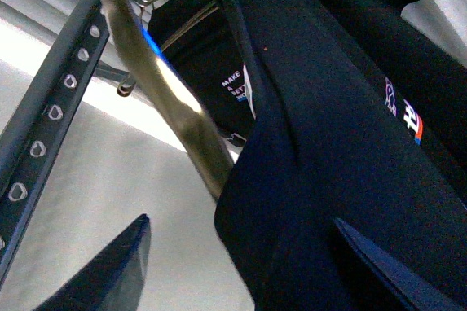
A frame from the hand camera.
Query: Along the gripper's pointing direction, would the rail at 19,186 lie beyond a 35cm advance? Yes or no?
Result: no
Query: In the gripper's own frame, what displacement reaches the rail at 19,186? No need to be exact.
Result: left by 22cm, down by 13cm, forward by 22cm
